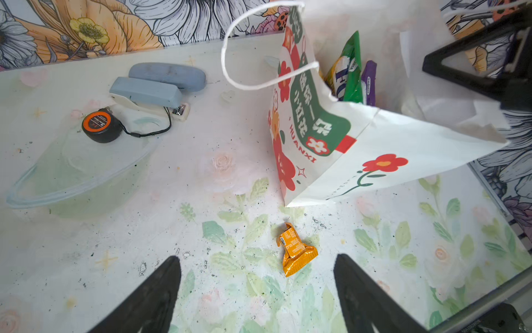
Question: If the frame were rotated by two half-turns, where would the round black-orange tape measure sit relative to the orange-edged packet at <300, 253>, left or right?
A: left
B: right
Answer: A

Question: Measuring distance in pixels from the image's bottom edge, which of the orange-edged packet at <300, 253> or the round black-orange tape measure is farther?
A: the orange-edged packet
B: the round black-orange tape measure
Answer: B

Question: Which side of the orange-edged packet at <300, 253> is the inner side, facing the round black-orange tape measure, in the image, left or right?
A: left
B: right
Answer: A

